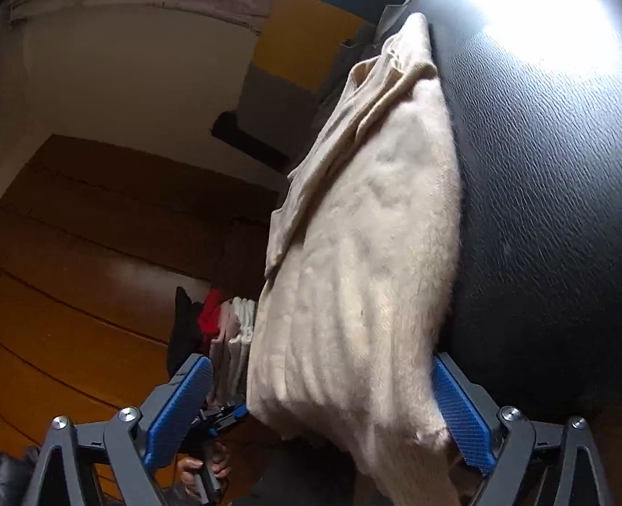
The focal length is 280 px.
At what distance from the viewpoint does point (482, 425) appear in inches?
2.39

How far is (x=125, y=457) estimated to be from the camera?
0.04 m

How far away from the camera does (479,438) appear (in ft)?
0.19

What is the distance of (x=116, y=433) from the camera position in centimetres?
5.2

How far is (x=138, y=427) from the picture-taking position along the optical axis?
0.193 ft

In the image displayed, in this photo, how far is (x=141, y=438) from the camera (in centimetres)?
5.6
